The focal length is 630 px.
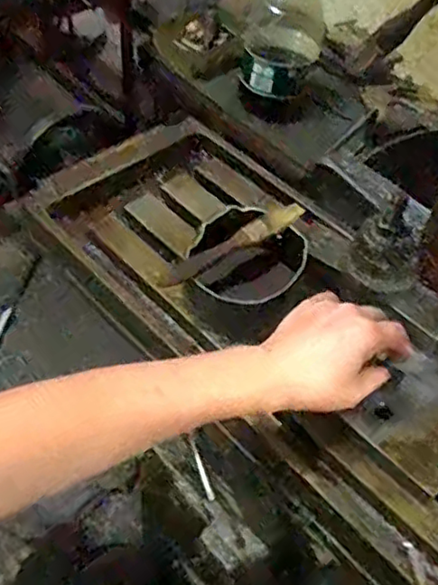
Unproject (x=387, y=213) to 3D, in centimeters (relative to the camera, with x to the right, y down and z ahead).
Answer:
(14.0, -6.5, 51.7)

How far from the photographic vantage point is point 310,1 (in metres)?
1.362

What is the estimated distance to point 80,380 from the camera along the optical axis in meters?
0.370

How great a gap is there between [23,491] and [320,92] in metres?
1.321

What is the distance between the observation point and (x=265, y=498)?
616 millimetres

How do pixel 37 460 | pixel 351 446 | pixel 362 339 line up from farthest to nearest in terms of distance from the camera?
pixel 351 446 → pixel 362 339 → pixel 37 460

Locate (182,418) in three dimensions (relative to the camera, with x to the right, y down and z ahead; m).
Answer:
(-0.021, 0.075, 0.385)

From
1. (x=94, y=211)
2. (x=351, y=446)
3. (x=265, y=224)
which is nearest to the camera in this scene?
(x=351, y=446)

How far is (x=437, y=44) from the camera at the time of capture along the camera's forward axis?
160.0 cm

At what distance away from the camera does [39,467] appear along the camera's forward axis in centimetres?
33.7

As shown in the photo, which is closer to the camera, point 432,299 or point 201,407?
point 201,407

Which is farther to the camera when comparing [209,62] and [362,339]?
[209,62]

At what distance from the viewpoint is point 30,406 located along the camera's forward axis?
0.346m

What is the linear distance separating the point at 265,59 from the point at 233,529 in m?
1.115

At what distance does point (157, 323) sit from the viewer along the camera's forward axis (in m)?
0.633

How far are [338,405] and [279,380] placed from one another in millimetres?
61

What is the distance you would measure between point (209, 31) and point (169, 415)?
4.857 feet

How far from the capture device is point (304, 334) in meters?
0.443

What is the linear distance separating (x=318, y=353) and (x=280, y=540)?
0.865 ft

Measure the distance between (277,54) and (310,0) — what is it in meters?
0.135

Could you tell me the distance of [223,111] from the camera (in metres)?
1.477

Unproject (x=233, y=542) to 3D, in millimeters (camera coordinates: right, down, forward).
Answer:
(14, 237, 621)

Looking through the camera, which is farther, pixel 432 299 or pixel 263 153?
pixel 263 153
